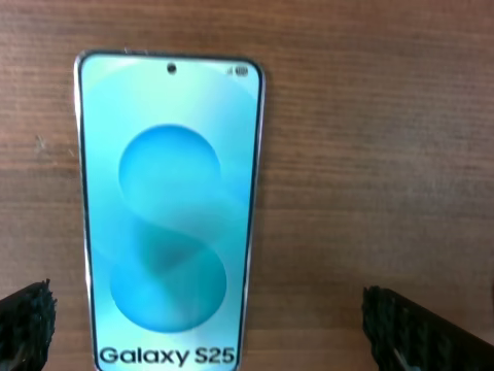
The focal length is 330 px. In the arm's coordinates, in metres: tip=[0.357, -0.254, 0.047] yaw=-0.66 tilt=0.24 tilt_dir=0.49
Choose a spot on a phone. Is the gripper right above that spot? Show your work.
Phone: pixel (170, 107)
Spot straight below the gripper: (202, 238)
Offset right in the picture ≈ -0.012 m
Offset up in the picture ≈ 0.055 m
Picture right, in the arm's axes = (cos(yaw), sin(yaw)) = (cos(-0.66), sin(-0.66)) = (0.790, -0.613)
Picture up, in the arm's axes = (-sin(yaw), cos(yaw)) = (0.613, 0.790)
Move = offset right × picture right + offset up × picture up = -0.012 × (0.790, -0.613) + 0.055 × (0.613, 0.790) = (0.024, 0.051) m
Target = tip + move = (0.357, -0.254) + (0.024, 0.051) = (0.381, -0.203) m
Length of the move = √(0.024² + 0.051²) = 0.056 m
Lined up (within 0.02 m)? 0.056 ≥ 0.02, so no
